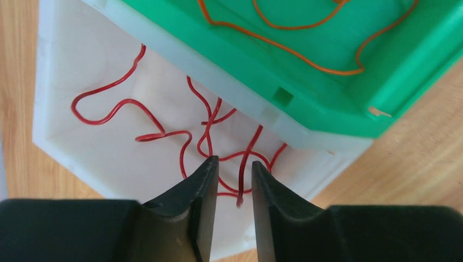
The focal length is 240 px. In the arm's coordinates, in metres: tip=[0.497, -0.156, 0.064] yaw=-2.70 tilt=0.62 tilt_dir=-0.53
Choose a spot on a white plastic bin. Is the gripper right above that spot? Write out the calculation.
White plastic bin: at (87, 50)
Spot straight below the gripper: (254, 139)
Gap right in the picture ≈ -0.089 m
Gap up in the picture ≈ 0.065 m
Picture right, in the arm's axes = (cos(yaw), sin(yaw)) = (cos(-2.70), sin(-2.70)) = (-0.904, -0.427)
Picture up, in the arm's axes = (-sin(yaw), cos(yaw)) = (0.427, -0.904)
Move = gap right × picture right + gap up × picture up = -0.089 × (-0.904, -0.427) + 0.065 × (0.427, -0.904) = (0.108, -0.021) m
Goal = tip + move = (0.497, -0.156) + (0.108, -0.021) = (0.605, -0.177) m
Distance to move = √(0.108² + (-0.021)²) = 0.110 m
Lined up (within 0.02 m)? 0.110 ≥ 0.02, so no
